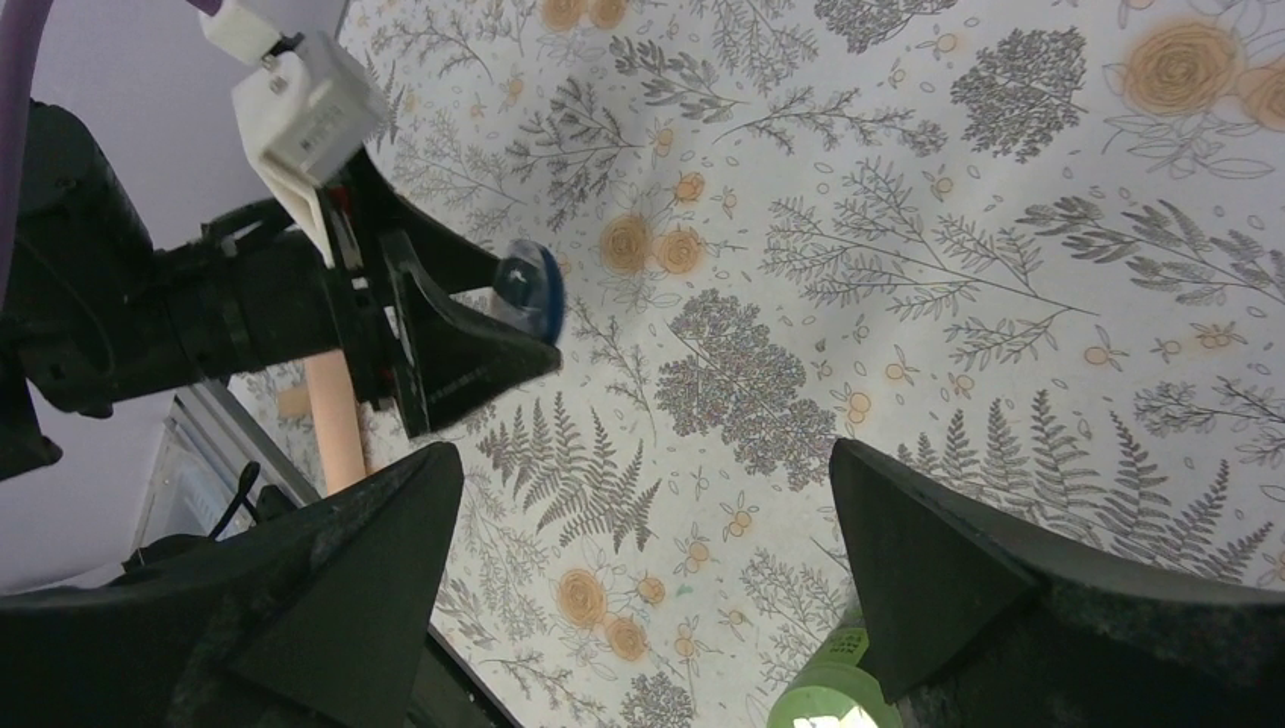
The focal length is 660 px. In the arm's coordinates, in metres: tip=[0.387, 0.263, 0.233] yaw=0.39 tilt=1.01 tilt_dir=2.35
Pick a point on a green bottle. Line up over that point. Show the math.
Green bottle: pixel (832, 698)
Spot straight below the gripper: (873, 416)
Gap right in the picture ≈ 0.007 m (measured in the arm's xy plane; from this camera angle, the point appears left of the landing spot)
Gap up in the picture ≈ -0.104 m
Picture right, in the arm's axes = (cos(yaw), sin(yaw)) = (cos(0.39), sin(0.39)) = (0.925, 0.380)
Picture up, in the arm's axes = (-sin(yaw), cos(yaw)) = (-0.380, 0.925)
Move = gap right × picture right + gap up × picture up = 0.007 × (0.925, 0.380) + (-0.104) × (-0.380, 0.925) = (0.046, -0.094) m
Goal = tip + move = (0.387, 0.263) + (0.046, -0.094) = (0.433, 0.169) m
Length of the move = √(0.046² + (-0.094)²) = 0.105 m
Already lined up (within 0.02 m)? 0.105 ≥ 0.02, so no
